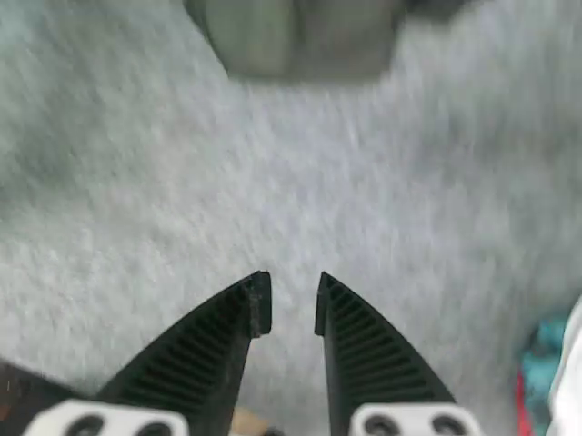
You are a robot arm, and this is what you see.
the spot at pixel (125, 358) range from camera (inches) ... 10.2
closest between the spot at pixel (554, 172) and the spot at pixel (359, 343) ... spot at pixel (359, 343)
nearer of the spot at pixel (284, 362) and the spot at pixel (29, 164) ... spot at pixel (29, 164)
